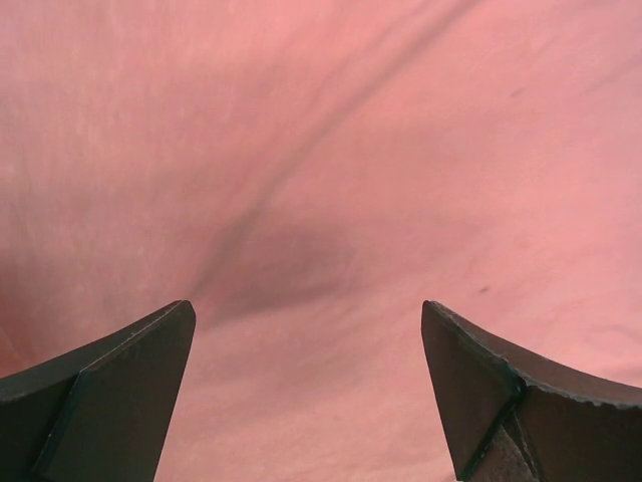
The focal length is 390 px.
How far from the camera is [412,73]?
19.5cm

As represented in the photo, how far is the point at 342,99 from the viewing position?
0.190 m

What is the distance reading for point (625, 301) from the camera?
26.6 centimetres

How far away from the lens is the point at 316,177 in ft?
0.641

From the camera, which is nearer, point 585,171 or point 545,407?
point 545,407

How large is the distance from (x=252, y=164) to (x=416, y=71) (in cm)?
9.5

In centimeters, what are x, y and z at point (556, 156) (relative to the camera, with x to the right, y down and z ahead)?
(13.3, -5.1, 22.6)

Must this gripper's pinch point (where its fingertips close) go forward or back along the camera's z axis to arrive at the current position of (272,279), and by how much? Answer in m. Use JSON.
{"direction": "forward", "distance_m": 0.054}

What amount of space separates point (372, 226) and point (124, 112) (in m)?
0.128

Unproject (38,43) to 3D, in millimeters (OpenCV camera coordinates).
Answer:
(-117, -81, 156)

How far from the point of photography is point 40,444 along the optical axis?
0.068 m

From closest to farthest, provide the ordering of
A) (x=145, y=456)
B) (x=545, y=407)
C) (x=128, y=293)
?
(x=545, y=407) → (x=145, y=456) → (x=128, y=293)

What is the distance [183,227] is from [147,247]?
0.062 feet

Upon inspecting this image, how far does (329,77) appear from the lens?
0.186 metres

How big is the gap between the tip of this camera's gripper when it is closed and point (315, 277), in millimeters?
60

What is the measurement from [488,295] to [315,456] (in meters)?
0.142

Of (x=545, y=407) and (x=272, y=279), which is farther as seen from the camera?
(x=272, y=279)

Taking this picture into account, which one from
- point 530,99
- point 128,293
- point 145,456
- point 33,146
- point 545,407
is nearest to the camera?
point 545,407

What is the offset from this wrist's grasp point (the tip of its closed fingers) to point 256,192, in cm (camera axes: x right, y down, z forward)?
(-2.6, -5.0, 4.2)

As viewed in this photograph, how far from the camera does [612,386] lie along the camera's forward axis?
70 mm

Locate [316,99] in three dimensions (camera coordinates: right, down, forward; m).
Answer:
(-0.005, -0.069, 0.187)

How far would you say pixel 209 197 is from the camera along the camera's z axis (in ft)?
0.608

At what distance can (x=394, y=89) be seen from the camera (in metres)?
0.195

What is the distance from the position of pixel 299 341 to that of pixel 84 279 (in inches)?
4.31

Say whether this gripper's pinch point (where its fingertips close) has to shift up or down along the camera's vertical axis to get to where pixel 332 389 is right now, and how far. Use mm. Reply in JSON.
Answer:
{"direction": "down", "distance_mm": 59}

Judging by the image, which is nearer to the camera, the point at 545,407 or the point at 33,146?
the point at 545,407

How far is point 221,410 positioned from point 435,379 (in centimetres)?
13.4
